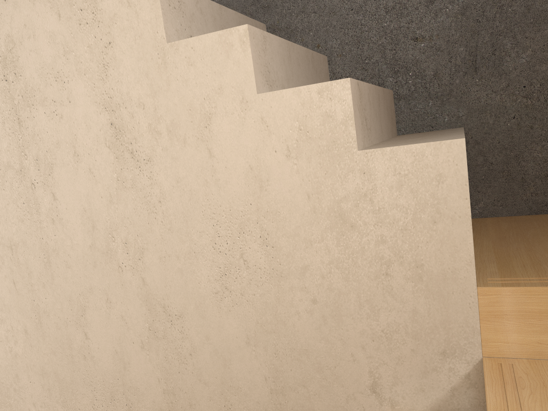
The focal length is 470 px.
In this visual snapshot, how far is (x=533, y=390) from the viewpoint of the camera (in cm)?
101

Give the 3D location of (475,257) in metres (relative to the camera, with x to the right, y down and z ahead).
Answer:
(0.59, 0.15, 1.38)

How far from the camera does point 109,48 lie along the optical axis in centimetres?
140

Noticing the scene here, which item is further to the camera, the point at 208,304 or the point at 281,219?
the point at 208,304

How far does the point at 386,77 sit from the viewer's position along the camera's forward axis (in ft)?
6.22

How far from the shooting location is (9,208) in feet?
5.48

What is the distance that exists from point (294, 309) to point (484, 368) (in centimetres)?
50

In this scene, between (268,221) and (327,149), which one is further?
(268,221)

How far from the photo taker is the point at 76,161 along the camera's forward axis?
59.9 inches

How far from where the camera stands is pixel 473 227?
5.69 feet

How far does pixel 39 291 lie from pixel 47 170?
45cm

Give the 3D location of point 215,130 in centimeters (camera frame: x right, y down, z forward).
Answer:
(-16, -21, 132)

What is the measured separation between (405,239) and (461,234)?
0.13m

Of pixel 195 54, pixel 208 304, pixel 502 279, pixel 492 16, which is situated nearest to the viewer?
pixel 502 279

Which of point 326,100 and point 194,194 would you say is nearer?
point 326,100

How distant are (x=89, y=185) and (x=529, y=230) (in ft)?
4.77

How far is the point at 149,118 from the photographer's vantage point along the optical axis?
139 cm

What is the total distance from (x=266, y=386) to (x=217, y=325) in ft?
0.76

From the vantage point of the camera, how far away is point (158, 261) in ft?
4.84

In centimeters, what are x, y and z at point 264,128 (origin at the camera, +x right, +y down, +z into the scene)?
(-3, -21, 127)

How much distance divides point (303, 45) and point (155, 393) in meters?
1.46

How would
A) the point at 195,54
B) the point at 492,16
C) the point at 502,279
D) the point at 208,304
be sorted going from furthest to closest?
the point at 492,16 > the point at 208,304 > the point at 195,54 > the point at 502,279

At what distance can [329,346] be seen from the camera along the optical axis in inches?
51.8
